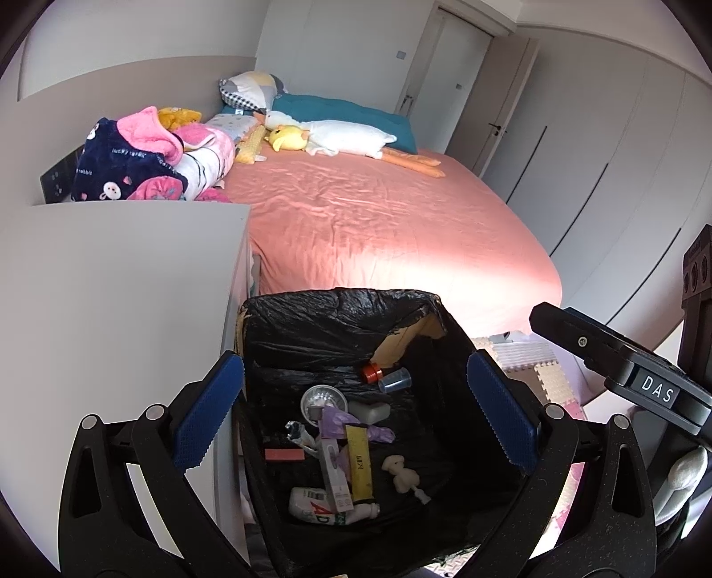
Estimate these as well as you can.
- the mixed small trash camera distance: 38.5 cm
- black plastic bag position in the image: <338, 319>
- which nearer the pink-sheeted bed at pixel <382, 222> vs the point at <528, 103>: The pink-sheeted bed at pixel <382, 222>
